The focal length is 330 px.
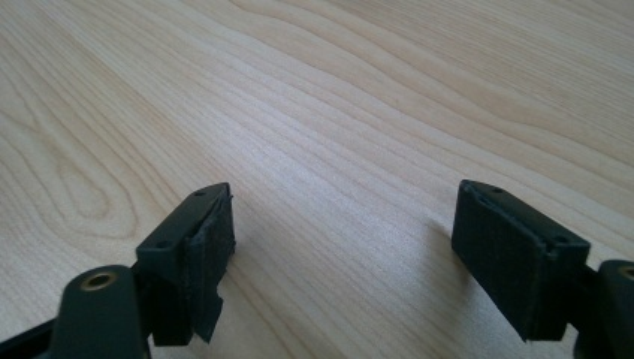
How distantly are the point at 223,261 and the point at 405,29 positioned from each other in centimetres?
13.7

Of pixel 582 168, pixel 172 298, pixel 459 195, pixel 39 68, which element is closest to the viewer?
pixel 172 298

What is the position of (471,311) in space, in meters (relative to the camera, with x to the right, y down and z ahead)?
(0.045, 0.038, 0.094)

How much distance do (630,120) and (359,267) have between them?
12.3 centimetres

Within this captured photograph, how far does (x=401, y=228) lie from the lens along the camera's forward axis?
0.350 ft

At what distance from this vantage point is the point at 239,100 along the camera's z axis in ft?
0.44

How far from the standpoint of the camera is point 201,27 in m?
0.16

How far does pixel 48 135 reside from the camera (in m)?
0.13

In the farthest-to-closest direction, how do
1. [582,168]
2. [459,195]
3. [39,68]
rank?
[39,68]
[582,168]
[459,195]

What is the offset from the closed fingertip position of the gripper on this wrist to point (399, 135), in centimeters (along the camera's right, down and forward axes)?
(2.3, -2.3, 1.2)

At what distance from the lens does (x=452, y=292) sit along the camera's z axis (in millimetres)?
97

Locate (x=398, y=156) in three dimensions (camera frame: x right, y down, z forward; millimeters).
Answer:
(30, -8, 120)

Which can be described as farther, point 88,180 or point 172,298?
point 88,180

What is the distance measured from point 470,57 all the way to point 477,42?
0.039ft

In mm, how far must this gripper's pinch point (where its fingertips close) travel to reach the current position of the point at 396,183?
20

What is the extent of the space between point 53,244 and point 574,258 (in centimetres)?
14.1

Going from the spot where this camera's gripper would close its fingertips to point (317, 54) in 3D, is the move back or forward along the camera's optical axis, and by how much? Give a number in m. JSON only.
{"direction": "forward", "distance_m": 0.036}

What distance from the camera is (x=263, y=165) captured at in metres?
0.12

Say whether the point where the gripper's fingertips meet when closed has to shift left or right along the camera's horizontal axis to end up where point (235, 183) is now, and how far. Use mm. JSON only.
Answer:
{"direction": "left", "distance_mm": 38}

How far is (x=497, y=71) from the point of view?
141 mm

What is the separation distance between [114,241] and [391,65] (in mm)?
128

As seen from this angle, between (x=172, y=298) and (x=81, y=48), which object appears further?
(x=81, y=48)

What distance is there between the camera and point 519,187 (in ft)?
0.37

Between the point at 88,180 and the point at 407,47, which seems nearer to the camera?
the point at 88,180

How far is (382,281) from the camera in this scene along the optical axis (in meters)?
0.10

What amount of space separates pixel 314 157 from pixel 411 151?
36 millimetres

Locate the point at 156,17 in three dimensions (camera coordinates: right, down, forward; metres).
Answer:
(-0.081, -0.082, 0.163)
